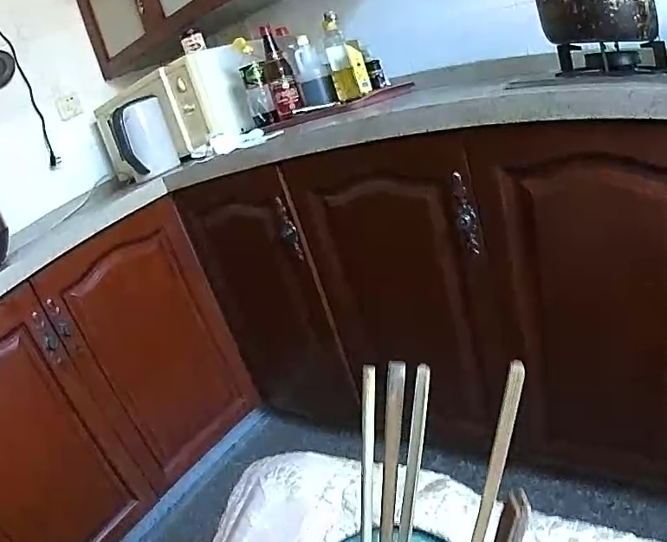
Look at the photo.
estimated depth of the point at (x=438, y=239) (centimetres): 93.3
the point at (x=175, y=402) z-depth (centimetres): 132.4
camera depth of the point at (x=282, y=93) (centimetres): 133.6
the point at (x=88, y=218) camera range (centimetres): 115.7
the point at (x=134, y=160) depth estimate (centimetres): 135.5
